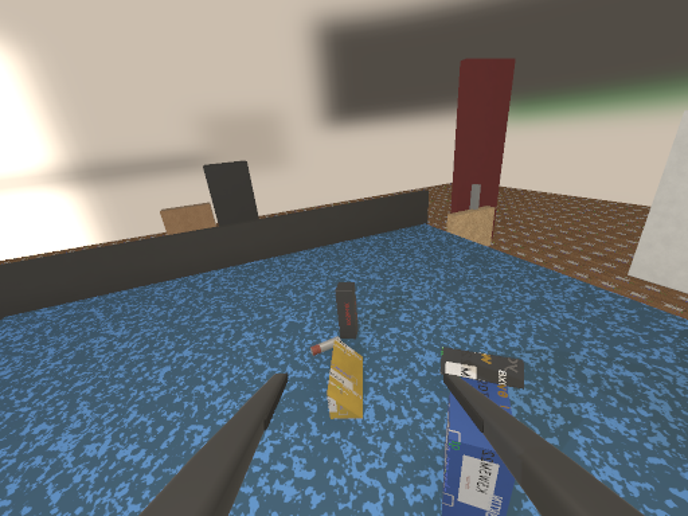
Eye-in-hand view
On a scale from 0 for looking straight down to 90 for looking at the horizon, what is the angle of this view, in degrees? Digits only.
67
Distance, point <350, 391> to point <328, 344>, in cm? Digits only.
10
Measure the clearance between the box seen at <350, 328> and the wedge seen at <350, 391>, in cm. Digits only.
4
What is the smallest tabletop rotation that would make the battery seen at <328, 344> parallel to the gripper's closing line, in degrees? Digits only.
28
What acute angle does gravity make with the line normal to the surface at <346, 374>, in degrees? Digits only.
46
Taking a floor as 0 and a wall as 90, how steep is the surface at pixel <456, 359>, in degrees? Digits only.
45
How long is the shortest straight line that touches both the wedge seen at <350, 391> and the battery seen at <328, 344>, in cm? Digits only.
2
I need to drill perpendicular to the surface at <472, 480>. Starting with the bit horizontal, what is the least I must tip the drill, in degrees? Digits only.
0
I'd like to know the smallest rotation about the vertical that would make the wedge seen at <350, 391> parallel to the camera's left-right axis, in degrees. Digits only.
87
